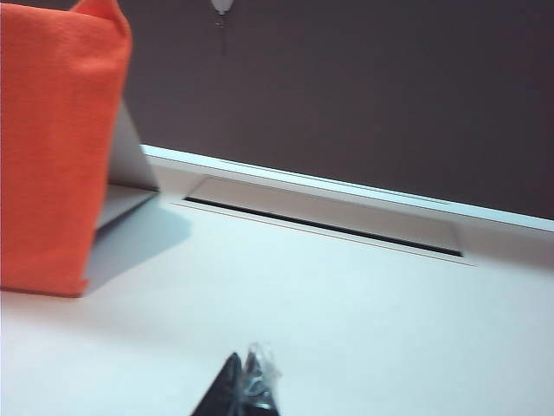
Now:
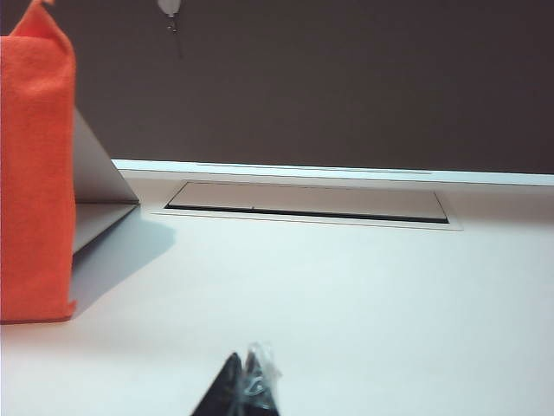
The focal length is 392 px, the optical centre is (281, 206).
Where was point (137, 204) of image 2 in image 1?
[157, 192]
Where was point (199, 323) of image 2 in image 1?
[208, 320]
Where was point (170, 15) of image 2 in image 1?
[221, 12]
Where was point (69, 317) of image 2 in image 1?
[80, 295]
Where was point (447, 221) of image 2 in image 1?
[461, 254]
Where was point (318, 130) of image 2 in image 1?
[344, 145]
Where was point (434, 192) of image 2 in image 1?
[451, 224]
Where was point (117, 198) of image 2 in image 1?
[139, 183]
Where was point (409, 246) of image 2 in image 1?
[422, 274]
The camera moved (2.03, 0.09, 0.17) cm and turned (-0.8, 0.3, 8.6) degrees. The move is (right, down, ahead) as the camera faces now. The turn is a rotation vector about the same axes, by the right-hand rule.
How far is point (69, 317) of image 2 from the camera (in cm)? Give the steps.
In image 1: (80, 295)
Lens distortion: small
Corrected for the turn = (80, 295) rotated by (0.8, -0.3, -8.6) degrees = (93, 319)
Disparity in x = 93 - 69 = 24 px
Pixels from centre = 93 - 281 = -188 px
Depth = (focal length · move right - pixels from centre · move ahead) / disparity = (392 · 2.03 - (-188) · 0.17) / 24 = (795.76 - (-31.96)) / 24 = 827.72 / 24 = 34.5 cm
